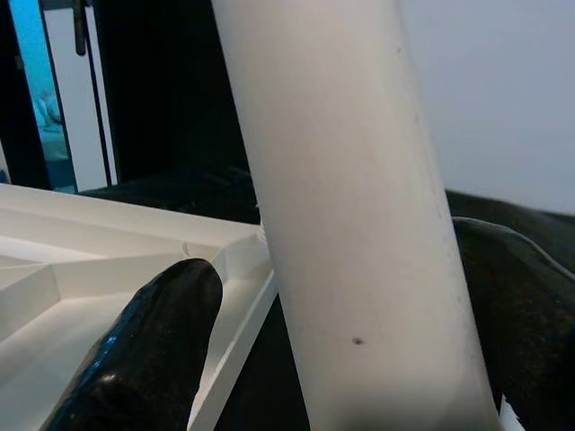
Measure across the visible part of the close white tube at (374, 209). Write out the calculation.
Physical size ≈ 3.7 cm
Endpoints: (267, 235), (444, 193)
Size in the image = √((444 - 267)² + (235 - 193)²) = 182 px
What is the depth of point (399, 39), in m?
0.070
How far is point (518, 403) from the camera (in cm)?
6.4
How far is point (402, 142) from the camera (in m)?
0.067
